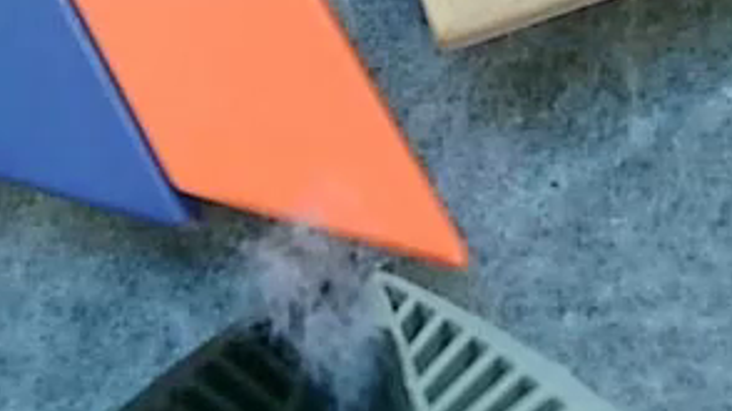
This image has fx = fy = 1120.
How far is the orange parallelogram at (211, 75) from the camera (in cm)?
12.7
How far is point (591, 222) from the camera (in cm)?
13.2
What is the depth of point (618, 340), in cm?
13.1
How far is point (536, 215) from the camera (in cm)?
13.2
